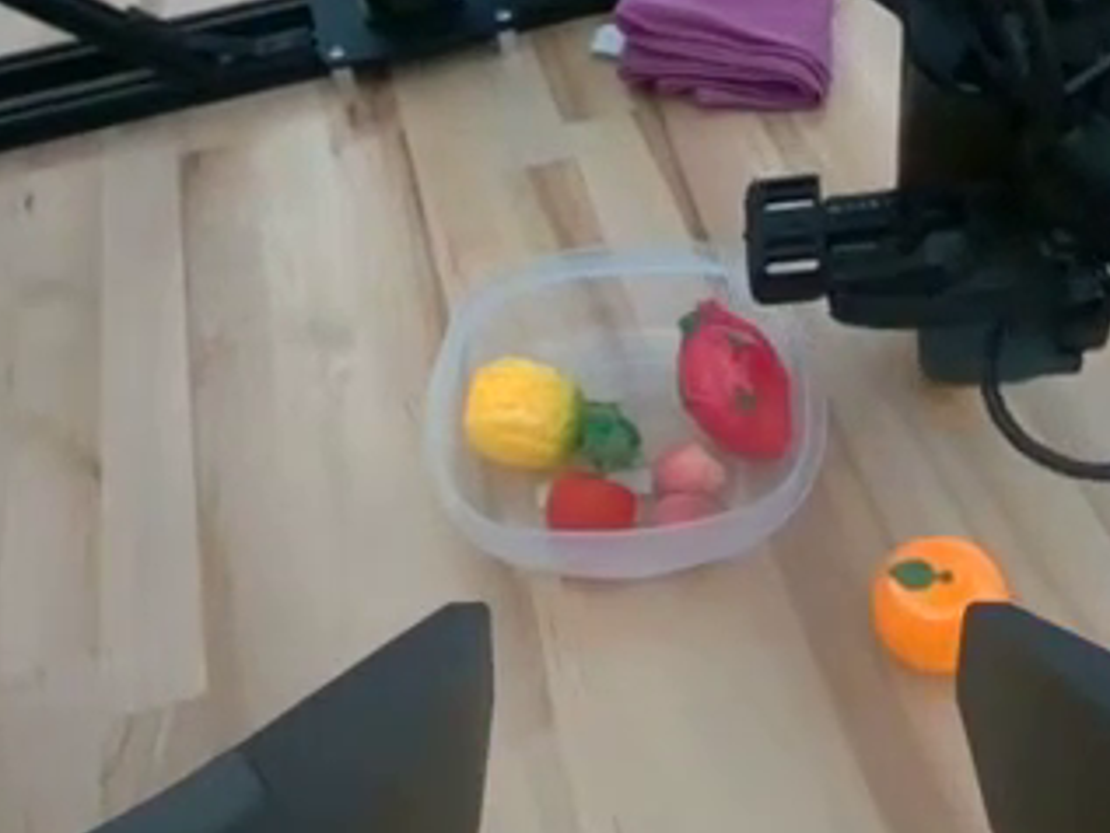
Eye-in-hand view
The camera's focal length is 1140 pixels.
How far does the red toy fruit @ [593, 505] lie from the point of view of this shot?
approx. 49.9 centimetres
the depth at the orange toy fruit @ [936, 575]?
approx. 44.5 centimetres
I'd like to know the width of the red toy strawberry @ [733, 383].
approx. 4.7 centimetres
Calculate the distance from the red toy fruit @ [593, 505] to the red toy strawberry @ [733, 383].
approx. 8.3 centimetres
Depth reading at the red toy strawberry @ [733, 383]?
approx. 50.8 centimetres
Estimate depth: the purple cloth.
approx. 68.7 centimetres
